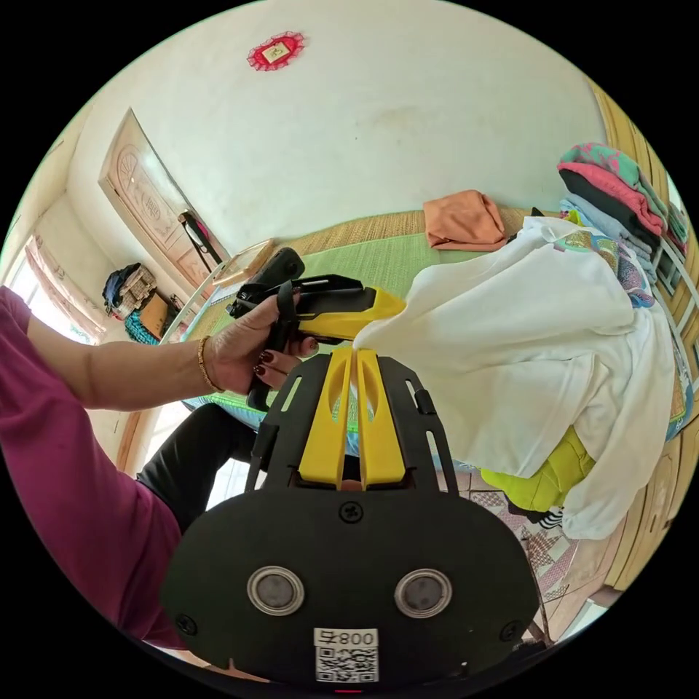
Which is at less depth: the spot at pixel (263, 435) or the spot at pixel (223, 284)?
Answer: the spot at pixel (263, 435)
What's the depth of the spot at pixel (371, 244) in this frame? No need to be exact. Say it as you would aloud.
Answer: seven hundred three millimetres
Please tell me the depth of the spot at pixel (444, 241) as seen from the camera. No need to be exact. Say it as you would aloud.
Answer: five hundred twenty-nine millimetres
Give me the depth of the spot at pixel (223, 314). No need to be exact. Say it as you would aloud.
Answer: eight hundred forty-two millimetres
